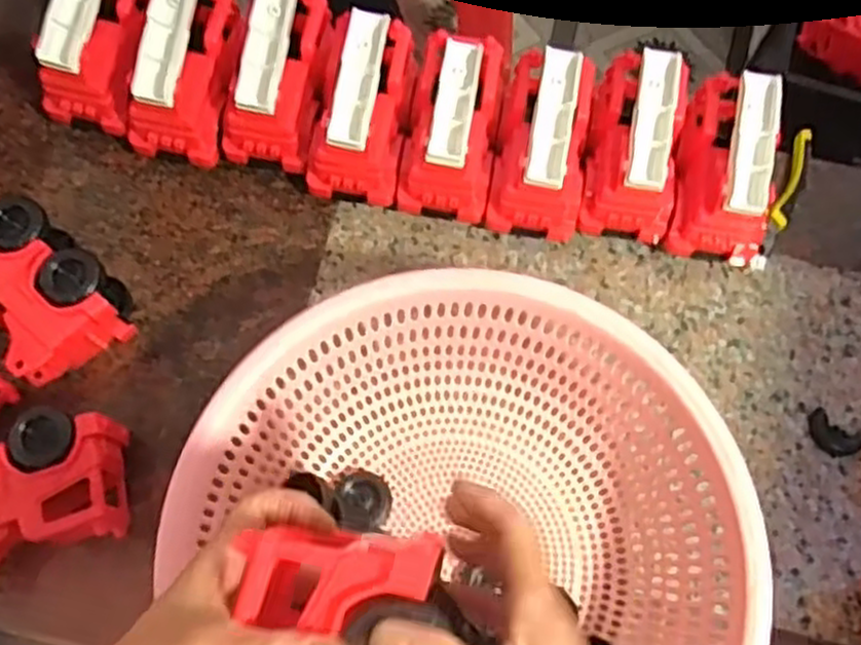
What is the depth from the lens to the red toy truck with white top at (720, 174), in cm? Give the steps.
Edge pixels: (759, 72), (730, 264)
Real size across the view ~ 17.1 cm
Size in pixels = sqrt((759 - 730)**2 + (264 - 72)**2) = 194 px
Focal length ~ 790 px
Distance from the camera = focal length * real size / size in pixels = 790 * 17.1 / 194 = 69.6 cm
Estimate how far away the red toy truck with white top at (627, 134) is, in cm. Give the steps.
Edge pixels: (647, 46), (622, 233)
Real size across the view ~ 16.6 cm
Size in pixels = sqrt((647 - 622)**2 + (233 - 46)**2) = 189 px
Distance from the camera = focal length * real size / size in pixels = 790 * 16.6 / 189 = 69.4 cm
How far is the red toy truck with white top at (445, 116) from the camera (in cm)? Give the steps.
Edge pixels: (467, 36), (438, 211)
Real size across the view ~ 16.0 cm
Size in pixels = sqrt((467 - 438)**2 + (211 - 36)**2) = 177 px
Distance from the camera = focal length * real size / size in pixels = 790 * 16.0 / 177 = 71.4 cm
